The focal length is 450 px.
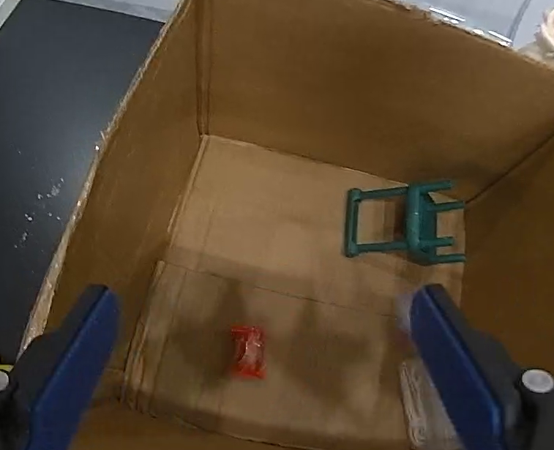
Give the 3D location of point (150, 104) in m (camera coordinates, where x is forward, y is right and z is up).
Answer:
(0.229, -0.068, 0.064)

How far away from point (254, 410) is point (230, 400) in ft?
0.066

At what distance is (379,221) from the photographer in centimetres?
40.9

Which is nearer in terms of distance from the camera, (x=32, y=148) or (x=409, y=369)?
(x=409, y=369)

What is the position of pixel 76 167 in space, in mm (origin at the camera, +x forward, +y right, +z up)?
(405, -195, 52)

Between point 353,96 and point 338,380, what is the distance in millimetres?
227

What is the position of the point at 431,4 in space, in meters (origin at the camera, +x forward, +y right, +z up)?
(1.091, 0.438, 0.603)

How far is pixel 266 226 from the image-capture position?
394 mm

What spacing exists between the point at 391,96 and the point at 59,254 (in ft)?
0.804

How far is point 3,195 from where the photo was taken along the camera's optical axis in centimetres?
38.6

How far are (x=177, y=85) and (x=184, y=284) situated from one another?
167mm

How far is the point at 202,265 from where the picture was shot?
14.78 inches

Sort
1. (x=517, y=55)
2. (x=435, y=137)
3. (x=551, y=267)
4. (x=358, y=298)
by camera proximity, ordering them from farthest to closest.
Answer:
(x=358, y=298), (x=435, y=137), (x=551, y=267), (x=517, y=55)

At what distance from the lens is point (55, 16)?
46.2 cm

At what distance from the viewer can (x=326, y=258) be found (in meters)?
0.392

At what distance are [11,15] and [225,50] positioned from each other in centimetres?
37.3

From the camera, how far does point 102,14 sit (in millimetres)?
470

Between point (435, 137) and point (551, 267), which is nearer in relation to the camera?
point (551, 267)

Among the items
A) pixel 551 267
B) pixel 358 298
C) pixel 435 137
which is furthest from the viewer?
pixel 358 298

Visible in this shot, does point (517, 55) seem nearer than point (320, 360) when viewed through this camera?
Yes

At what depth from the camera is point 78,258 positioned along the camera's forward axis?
0.181 metres

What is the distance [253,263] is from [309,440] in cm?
15.8

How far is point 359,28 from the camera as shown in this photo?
0.252 metres
